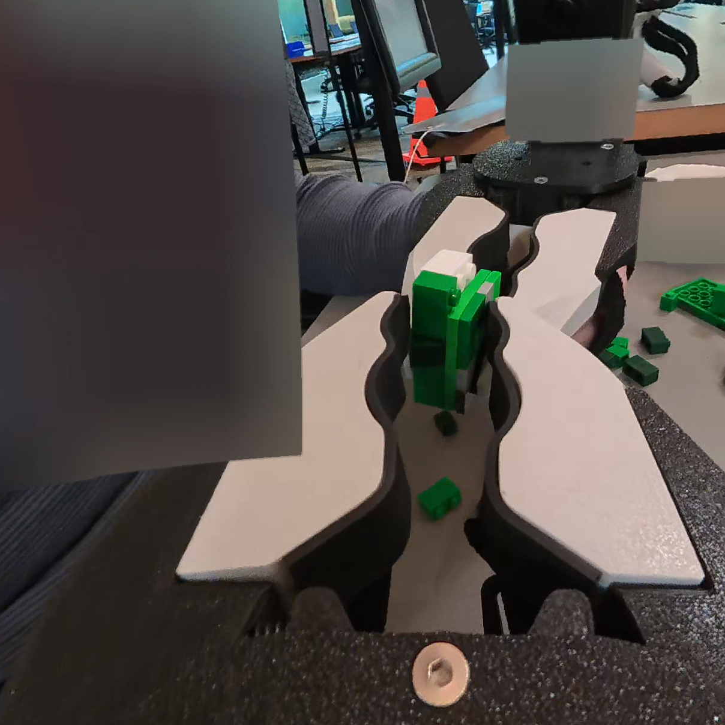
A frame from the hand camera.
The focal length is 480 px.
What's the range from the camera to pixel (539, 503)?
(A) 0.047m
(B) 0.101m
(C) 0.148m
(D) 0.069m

D

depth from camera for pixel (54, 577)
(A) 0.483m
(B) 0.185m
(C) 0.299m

C

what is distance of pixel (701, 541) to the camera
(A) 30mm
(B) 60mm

B

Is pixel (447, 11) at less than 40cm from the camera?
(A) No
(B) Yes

A

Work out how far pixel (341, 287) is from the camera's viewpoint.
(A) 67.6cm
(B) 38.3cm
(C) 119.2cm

B

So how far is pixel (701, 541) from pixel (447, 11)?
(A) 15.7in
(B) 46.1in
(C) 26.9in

B

